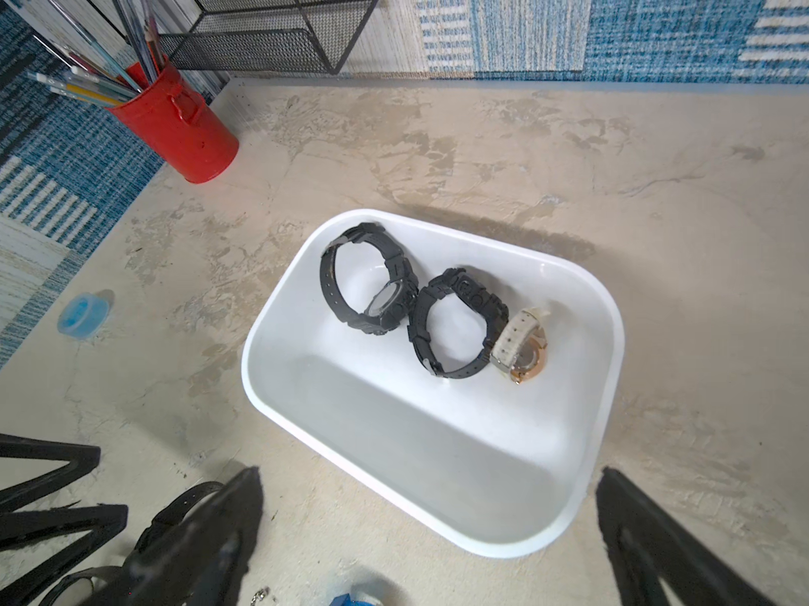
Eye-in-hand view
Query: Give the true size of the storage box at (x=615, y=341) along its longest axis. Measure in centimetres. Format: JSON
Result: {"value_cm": 25.4}
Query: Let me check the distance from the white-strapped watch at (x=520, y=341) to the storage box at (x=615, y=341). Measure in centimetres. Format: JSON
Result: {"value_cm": 5.3}
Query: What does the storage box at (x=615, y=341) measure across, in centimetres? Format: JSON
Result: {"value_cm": 16.9}
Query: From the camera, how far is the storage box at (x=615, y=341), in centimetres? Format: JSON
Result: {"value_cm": 19.1}
